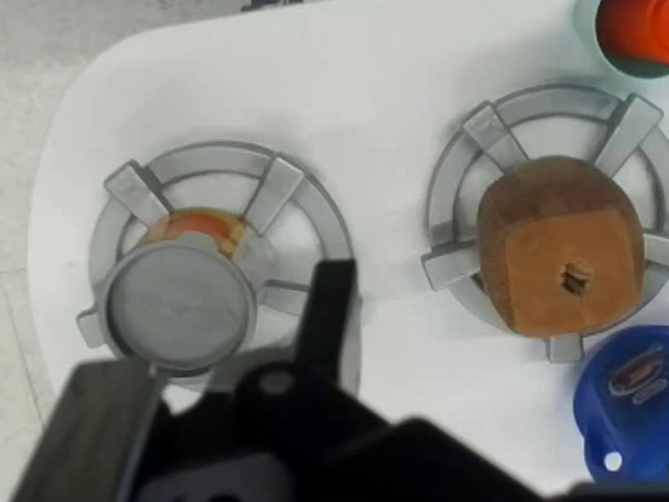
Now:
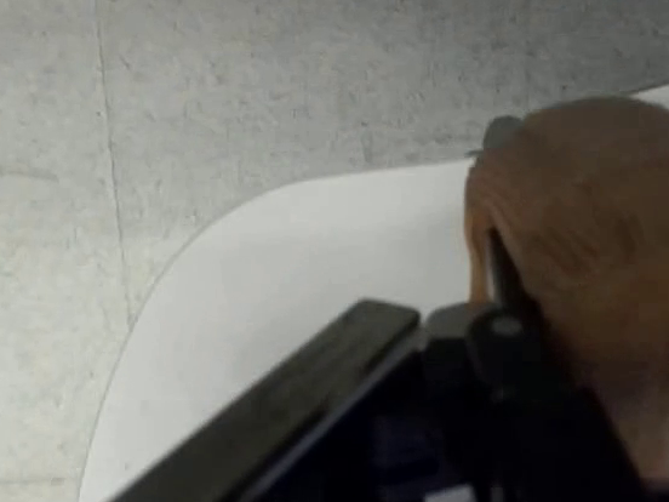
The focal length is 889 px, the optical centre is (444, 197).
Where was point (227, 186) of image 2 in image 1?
[40, 31]
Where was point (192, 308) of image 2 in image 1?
[89, 104]
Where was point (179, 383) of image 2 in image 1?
[87, 147]
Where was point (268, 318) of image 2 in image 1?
[137, 105]
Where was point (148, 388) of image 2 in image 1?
[68, 152]
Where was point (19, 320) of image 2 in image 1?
out of view
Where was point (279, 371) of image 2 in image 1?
on the gripper
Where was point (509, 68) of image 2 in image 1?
out of view
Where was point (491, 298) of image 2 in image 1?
on the gripper
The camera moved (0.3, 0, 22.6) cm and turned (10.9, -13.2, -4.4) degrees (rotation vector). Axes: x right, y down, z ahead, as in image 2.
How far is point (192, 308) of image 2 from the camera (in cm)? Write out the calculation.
Match in image 1: (89, 104)
Lens distortion: small
Without the rotation = (89, 104) rotated by (-10.9, 13.2, 4.4) degrees = (312, 257)
Parallax in x = 312 − 192 = 120 px
Pixels from centre = 312 − 444 = -132 px
Depth = (focal length × move right − pixels from centre × move ahead) / parallax = (889 × 0.3 − (-132) × 22.6) / 120 = (266.7 − (-2983.2)) / 120 = 3249.9 / 120 = 27.1 cm
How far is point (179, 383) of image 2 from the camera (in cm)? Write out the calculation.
Match in image 1: (87, 147)
Lens distortion: small
Without the rotation = (87, 147) rotated by (-10.9, 13.2, 4.4) degrees = (306, 297)
Parallax in x = 306 − 179 = 127 px
Pixels from centre = 306 − 444 = -138 px
Depth = (focal length × move right − pixels from centre × move ahead) / parallax = (889 × 0.3 − (-138) × 22.6) / 127 = (266.7 − (-3118.8)) / 127 = 3385.5 / 127 = 26.7 cm
